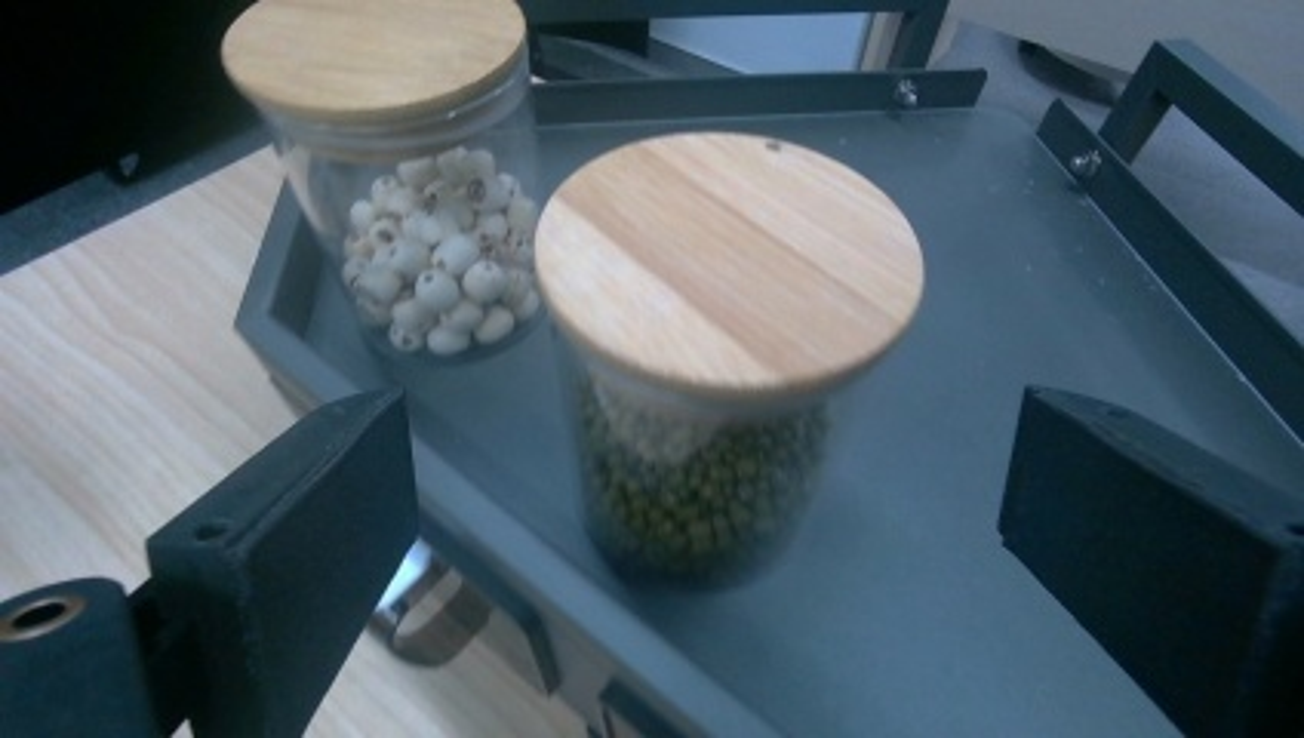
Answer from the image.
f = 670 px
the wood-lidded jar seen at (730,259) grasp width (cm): 5.5
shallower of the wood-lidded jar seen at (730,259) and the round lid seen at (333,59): wood-lidded jar
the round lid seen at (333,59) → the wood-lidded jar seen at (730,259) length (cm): 9.1
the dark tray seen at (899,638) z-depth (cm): 14.0
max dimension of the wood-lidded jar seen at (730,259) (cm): 8.6
